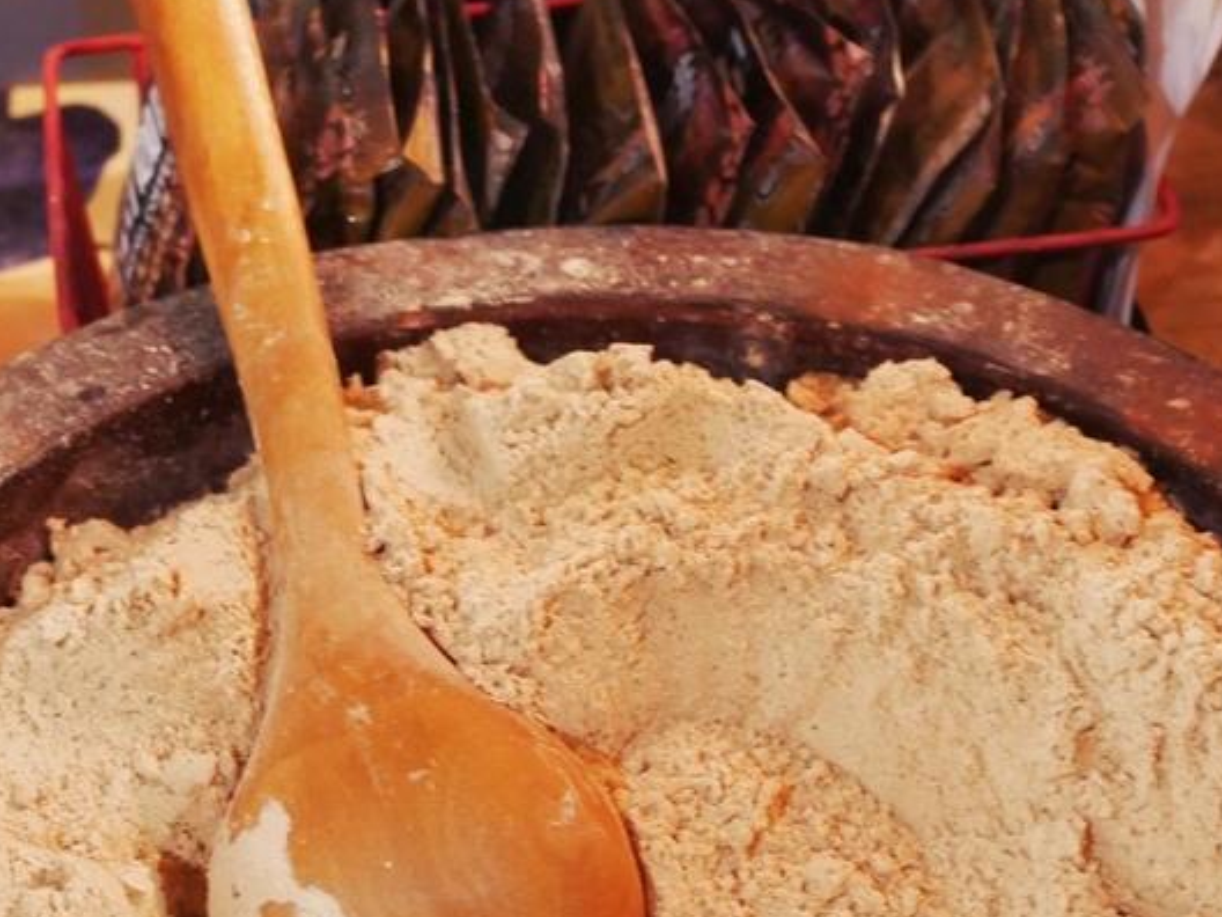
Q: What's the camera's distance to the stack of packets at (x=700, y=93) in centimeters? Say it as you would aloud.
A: Sixty-eight centimetres
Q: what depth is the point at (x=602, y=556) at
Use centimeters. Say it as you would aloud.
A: Sixty-one centimetres
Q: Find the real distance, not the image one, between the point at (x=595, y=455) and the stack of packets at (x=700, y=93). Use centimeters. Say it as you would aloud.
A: Ten centimetres
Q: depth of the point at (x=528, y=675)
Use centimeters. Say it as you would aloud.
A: Sixty-one centimetres
